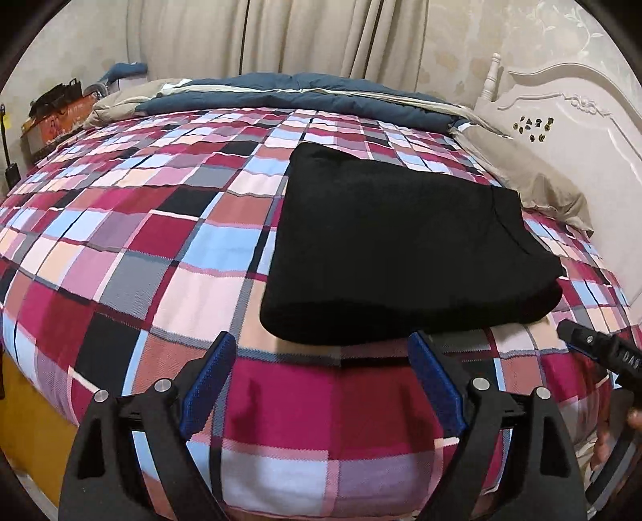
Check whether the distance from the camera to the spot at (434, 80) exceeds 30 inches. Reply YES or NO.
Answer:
YES
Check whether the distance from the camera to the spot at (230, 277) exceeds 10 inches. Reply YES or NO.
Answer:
NO
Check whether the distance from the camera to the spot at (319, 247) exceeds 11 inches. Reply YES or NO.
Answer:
NO
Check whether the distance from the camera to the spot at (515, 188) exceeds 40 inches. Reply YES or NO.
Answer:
NO
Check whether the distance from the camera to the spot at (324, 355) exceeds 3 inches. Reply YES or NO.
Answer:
YES
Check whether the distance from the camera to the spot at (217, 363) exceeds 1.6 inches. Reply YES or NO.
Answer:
YES
